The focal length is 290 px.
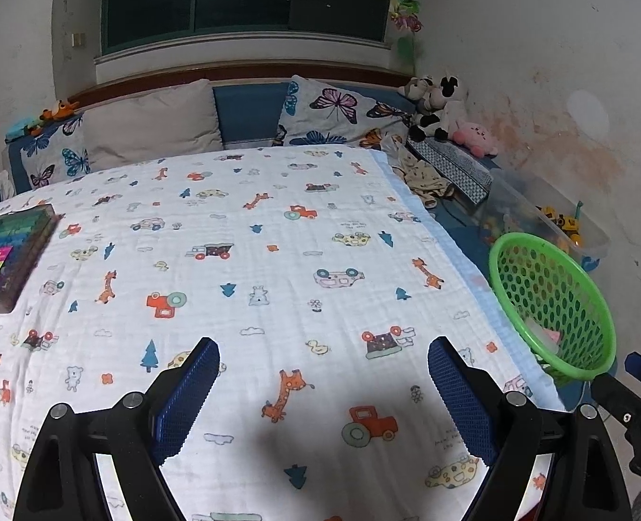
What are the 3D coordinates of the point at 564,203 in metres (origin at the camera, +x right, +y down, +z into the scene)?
(0.881, -0.207, 0.764)

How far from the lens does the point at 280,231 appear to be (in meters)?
0.367

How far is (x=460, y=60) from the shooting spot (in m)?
1.105

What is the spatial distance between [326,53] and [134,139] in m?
1.396

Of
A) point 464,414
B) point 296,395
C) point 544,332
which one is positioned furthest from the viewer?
point 544,332

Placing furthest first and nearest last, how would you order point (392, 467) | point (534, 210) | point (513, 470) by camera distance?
point (534, 210)
point (392, 467)
point (513, 470)

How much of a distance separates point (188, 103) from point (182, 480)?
1197 millimetres

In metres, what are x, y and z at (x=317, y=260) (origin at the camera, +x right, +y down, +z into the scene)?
(-0.003, 0.000, 0.333)

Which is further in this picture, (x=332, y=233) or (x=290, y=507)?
(x=332, y=233)

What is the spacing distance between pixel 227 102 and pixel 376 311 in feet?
3.890

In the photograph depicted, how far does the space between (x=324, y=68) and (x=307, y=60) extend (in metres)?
0.286

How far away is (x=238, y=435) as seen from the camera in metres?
0.181

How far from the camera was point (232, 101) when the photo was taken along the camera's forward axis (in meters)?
1.093

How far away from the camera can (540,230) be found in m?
0.662

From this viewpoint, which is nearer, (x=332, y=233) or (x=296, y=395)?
(x=296, y=395)

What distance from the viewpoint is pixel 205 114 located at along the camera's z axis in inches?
39.95

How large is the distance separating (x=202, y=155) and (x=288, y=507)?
596 millimetres

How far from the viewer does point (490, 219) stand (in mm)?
873

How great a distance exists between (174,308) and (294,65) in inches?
59.43

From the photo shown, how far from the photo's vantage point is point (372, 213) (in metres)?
0.419

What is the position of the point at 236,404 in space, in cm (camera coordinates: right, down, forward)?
(-6.5, 11.2, 20.0)

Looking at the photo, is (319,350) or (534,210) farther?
(534,210)

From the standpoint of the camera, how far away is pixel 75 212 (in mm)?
369
